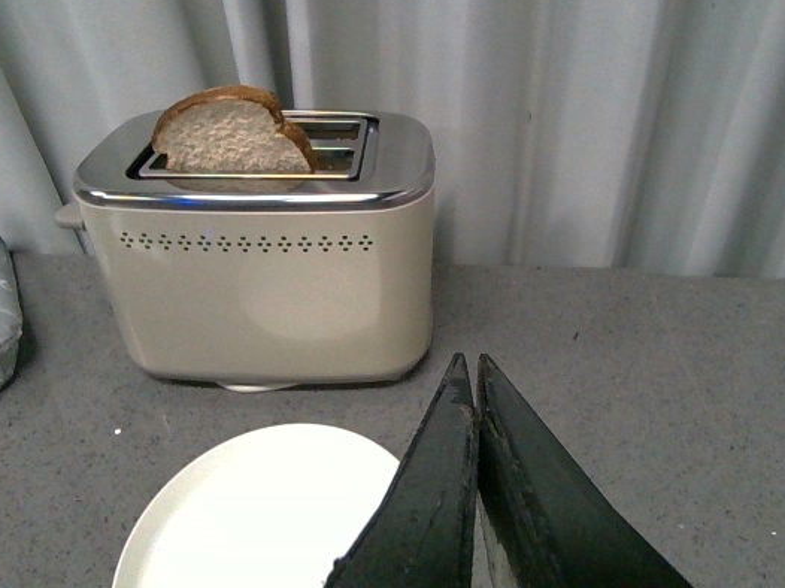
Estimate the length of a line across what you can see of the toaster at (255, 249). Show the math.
True span ≈ 23.7 cm
Edge pixels: (94, 249), (432, 249)
Apparent span = 432 - 94 = 338 px
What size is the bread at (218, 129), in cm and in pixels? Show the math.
True span ≈ 9.6 cm
Edge pixels: (154, 129), (300, 129)
Apparent span = 300 - 154 = 146 px
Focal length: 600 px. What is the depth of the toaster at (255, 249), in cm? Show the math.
Distance from the camera = focal length · true span / apparent span = 600 · 23.7 / 338 = 42.1 cm
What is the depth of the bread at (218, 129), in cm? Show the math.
Distance from the camera = focal length · true span / apparent span = 600 · 9.6 / 146 = 39.5 cm
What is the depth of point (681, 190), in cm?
61.2
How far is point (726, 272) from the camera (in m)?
0.646
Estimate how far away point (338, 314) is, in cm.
43.4
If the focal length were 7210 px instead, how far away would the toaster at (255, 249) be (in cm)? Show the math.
Distance from the camera = focal length · true span / apparent span = 7210 · 23.7 / 338 = 505.6 cm
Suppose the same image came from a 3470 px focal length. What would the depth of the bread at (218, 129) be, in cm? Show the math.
Distance from the camera = focal length · true span / apparent span = 3470 · 9.6 / 146 = 228.2 cm
